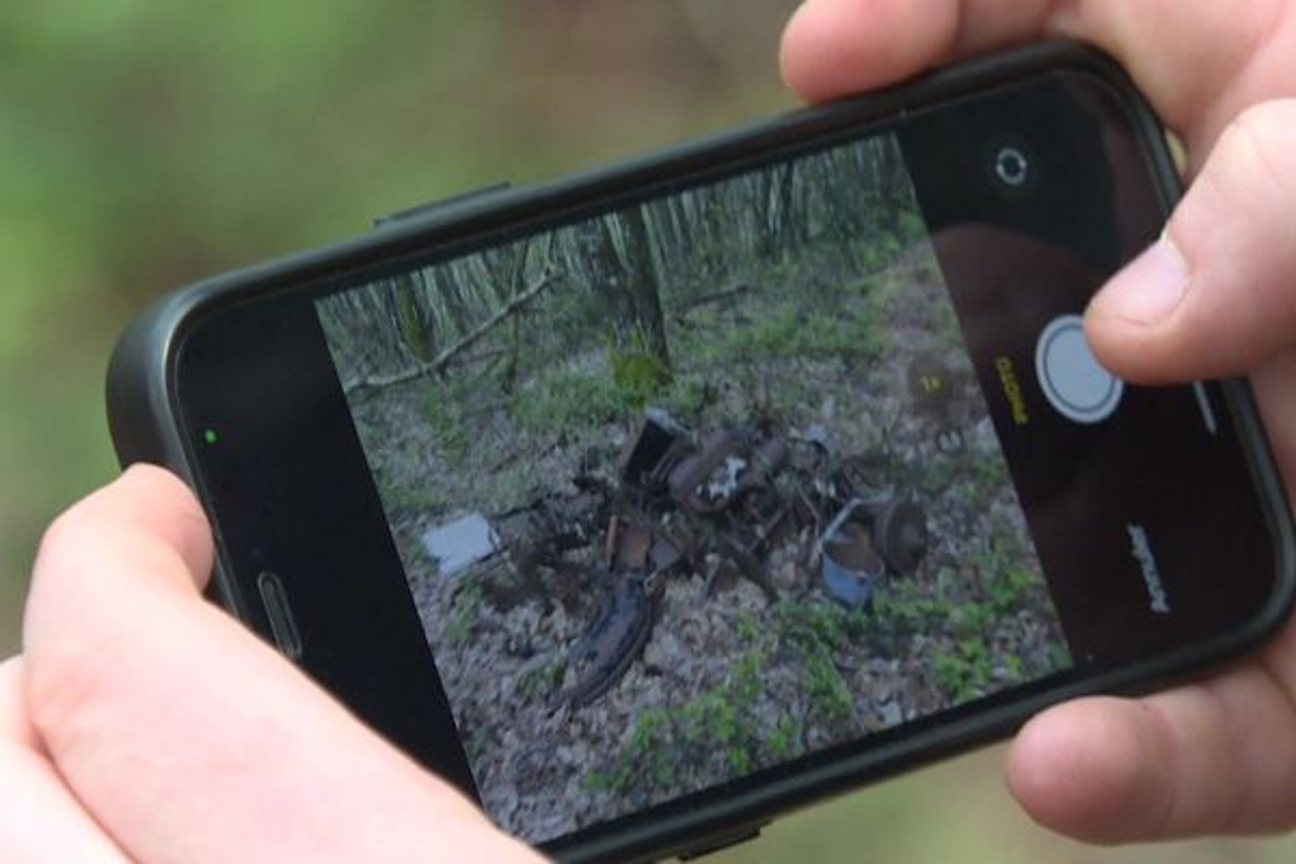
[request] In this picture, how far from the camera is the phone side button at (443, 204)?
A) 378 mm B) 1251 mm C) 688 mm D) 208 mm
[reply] A
